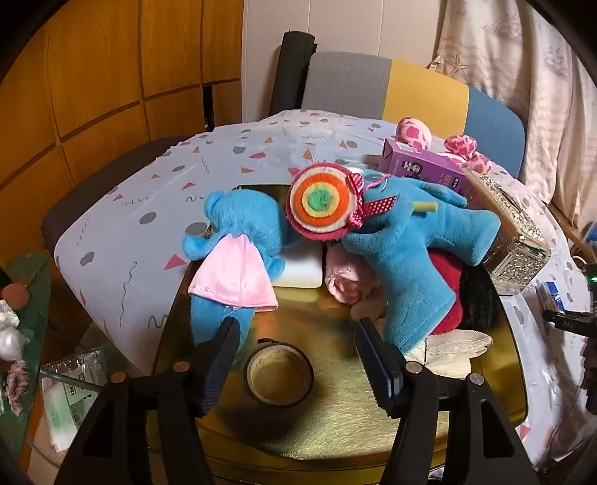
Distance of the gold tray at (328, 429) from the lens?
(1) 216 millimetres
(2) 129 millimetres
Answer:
(2)
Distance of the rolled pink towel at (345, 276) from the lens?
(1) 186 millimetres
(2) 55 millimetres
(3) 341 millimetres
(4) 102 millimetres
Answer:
(1)
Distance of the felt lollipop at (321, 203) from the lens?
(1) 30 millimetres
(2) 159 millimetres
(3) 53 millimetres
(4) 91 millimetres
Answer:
(2)
